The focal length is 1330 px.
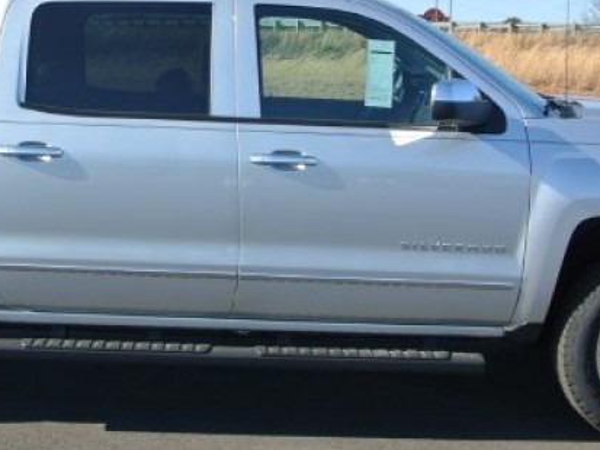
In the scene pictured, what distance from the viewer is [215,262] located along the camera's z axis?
5821mm

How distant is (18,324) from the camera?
6003mm

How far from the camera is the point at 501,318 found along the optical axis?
6.02 meters

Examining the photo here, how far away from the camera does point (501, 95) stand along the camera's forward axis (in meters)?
5.98

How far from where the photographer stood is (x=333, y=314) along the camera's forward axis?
5.96 metres

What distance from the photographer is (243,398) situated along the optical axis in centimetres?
661

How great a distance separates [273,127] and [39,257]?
1.18 metres

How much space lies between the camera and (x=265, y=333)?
6017 mm

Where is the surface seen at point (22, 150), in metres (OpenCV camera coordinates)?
(-1.21, -0.33, 5.72)

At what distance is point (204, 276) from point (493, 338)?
4.38 ft

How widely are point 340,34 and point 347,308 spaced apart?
1.24m

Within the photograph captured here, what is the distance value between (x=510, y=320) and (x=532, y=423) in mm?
666

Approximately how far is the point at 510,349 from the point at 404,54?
153 cm

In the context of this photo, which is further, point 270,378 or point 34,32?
point 270,378

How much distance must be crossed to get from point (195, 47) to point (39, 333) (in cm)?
149

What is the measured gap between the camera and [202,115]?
5.86 meters

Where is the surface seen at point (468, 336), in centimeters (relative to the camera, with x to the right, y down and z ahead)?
(74, 50, 607)

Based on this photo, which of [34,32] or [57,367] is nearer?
[34,32]

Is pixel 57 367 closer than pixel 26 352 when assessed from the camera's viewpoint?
No

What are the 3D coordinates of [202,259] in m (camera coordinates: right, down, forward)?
(-0.43, 0.15, 5.82)

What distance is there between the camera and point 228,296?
5886 millimetres
